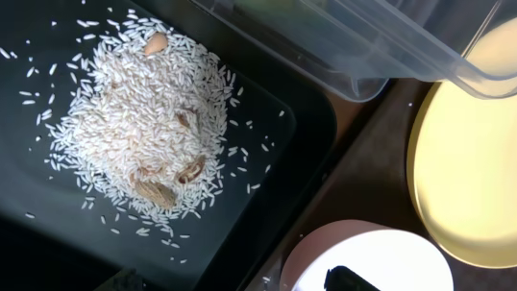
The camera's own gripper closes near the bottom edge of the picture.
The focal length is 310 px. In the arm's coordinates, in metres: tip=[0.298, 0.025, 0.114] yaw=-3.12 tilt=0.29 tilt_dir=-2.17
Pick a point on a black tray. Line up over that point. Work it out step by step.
Black tray: at (40, 259)
Going straight down, the gripper lands at: (200, 184)
Gap right in the picture ≈ -0.105 m
Gap up in the picture ≈ -0.048 m
Picture right, in the arm's axes = (cos(yaw), sin(yaw)) = (cos(-3.12), sin(-3.12)) = (-1.000, -0.022)
Picture up, in the arm's axes = (-sin(yaw), cos(yaw)) = (0.022, -1.000)
Move = gap right * picture right + gap up * picture up = -0.105 * (-1.000, -0.022) + (-0.048) * (0.022, -1.000) = (0.104, 0.050) m
Goal = tip + move = (0.298, 0.025) + (0.104, 0.050) = (0.402, 0.075) m
Distance to move = sqrt(0.104^2 + 0.050^2) = 0.115 m
Lined up to begin with (within 0.02 m)? 0.115 >= 0.02, so no
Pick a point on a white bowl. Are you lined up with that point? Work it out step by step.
White bowl: at (390, 255)
Going straight down, the gripper lands at: (200, 184)
Gap right in the picture ≈ 0.136 m
Gap up in the picture ≈ -0.054 m
Picture right, in the arm's axes = (cos(yaw), sin(yaw)) = (cos(-3.12), sin(-3.12)) = (-1.000, -0.022)
Picture up, in the arm's axes = (-sin(yaw), cos(yaw)) = (0.022, -1.000)
Move = gap right * picture right + gap up * picture up = 0.136 * (-1.000, -0.022) + (-0.054) * (0.022, -1.000) = (-0.137, 0.051) m
Goal = tip + move = (0.298, 0.025) + (-0.137, 0.051) = (0.161, 0.076) m
Distance to move = sqrt((-0.137)^2 + 0.051^2) = 0.146 m
Lined up (within 0.02 m)? 0.146 >= 0.02, so no
